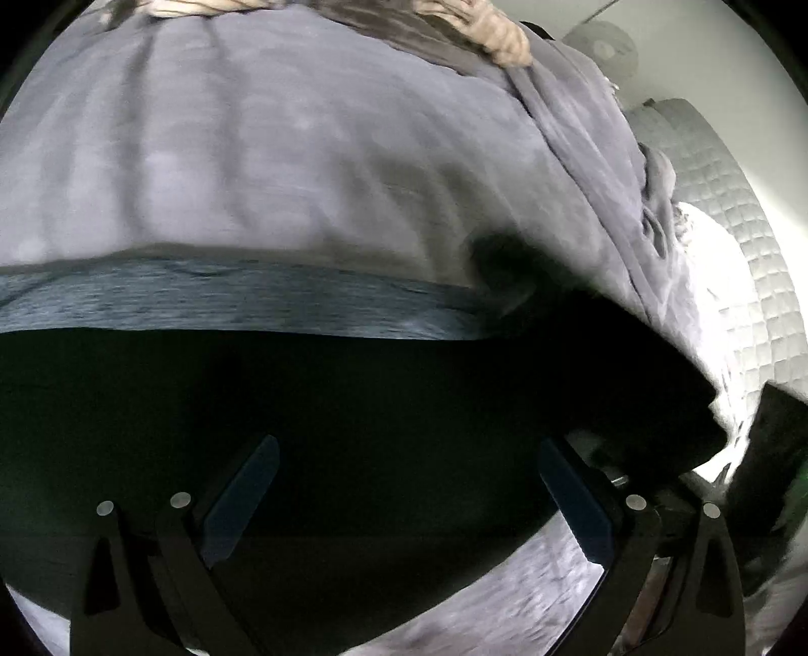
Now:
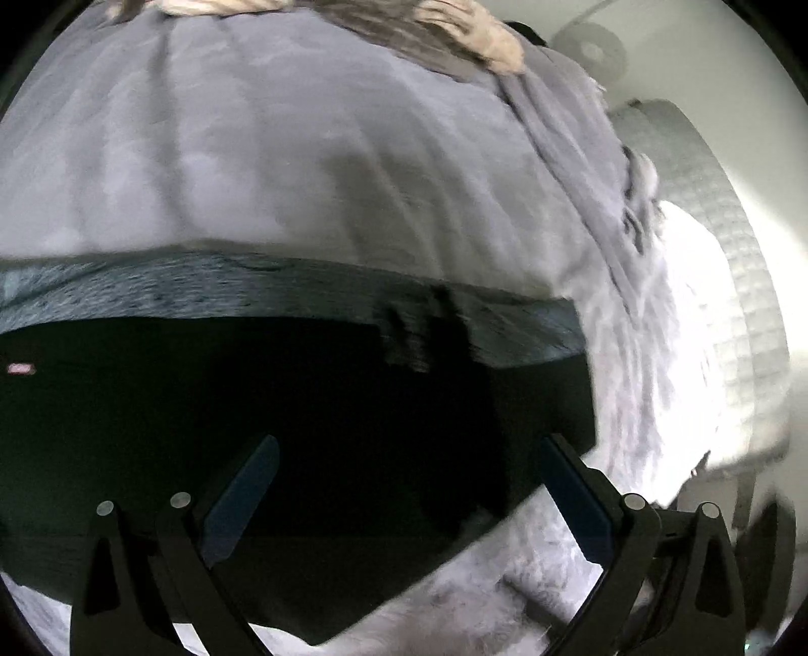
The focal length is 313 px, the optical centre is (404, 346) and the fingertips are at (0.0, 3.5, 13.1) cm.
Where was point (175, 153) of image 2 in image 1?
[139, 154]
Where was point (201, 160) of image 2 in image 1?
[162, 160]
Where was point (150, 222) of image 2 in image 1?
[105, 227]
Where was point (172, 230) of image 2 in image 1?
[126, 234]
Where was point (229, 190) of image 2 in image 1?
[187, 189]
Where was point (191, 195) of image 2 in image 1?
[148, 196]
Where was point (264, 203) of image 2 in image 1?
[223, 201]
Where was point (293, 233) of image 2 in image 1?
[251, 232]
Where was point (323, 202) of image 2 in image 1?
[291, 196]
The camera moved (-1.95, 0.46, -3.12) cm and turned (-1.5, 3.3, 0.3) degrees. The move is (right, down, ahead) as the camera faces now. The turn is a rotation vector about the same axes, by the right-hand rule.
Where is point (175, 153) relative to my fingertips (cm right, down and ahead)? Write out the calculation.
Match in image 1: (139, 154)
Lens distortion: too large to triangulate
Depth by eye ≈ 11.8 cm
Right of the camera ≈ -13.3 cm
Down from the camera ≈ -11.2 cm
From the fingertips = (right, down, depth) - fingertips = (-13.3, -11.2, 11.8) - (0.0, 3.5, 13.1) = (-13.3, -14.7, -1.3) cm
Between the fingers? no
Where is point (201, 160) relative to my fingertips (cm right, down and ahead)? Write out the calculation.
Match in image 1: (162, 160)
Lens distortion: too large to triangulate
Depth by eye ≈ 12.8 cm
Right of the camera ≈ -11.7 cm
Down from the camera ≈ -10.7 cm
From the fingertips = (right, down, depth) - fingertips = (-11.7, -10.7, 12.8) - (0.0, 3.5, 13.1) = (-11.7, -14.2, -0.3) cm
Between the fingers? no
